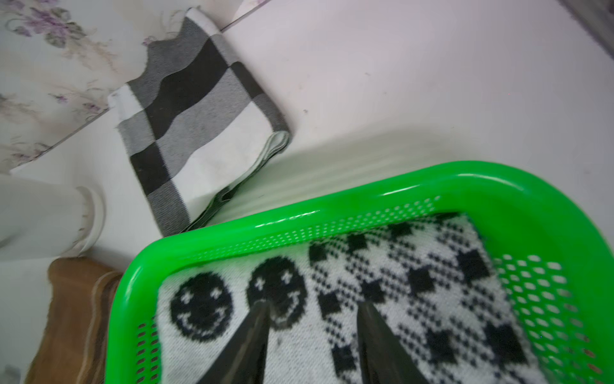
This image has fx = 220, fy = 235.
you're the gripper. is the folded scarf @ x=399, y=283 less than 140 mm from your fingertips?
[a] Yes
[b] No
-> [a] Yes
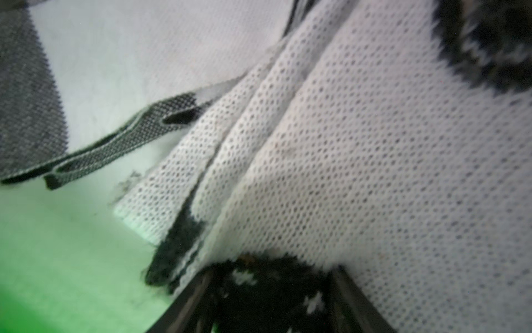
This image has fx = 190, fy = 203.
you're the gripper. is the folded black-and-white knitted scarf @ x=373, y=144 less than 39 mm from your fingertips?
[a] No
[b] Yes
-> [a] No
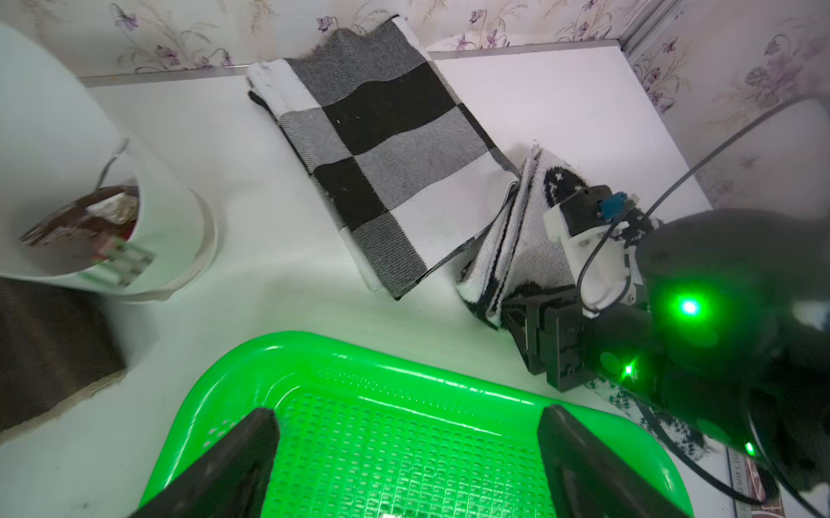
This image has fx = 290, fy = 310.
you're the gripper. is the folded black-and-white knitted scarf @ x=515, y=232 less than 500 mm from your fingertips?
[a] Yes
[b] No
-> [a] Yes
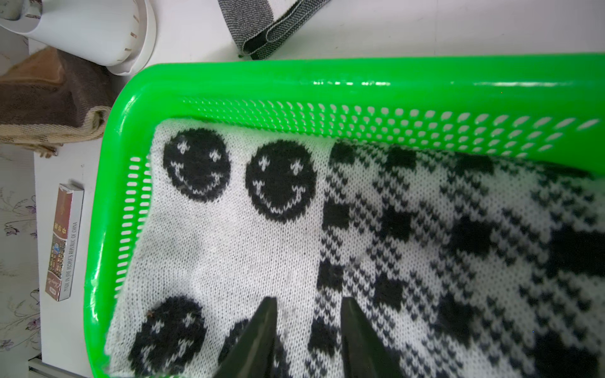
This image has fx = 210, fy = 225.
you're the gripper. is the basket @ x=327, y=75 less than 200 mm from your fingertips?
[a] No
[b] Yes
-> [b] Yes
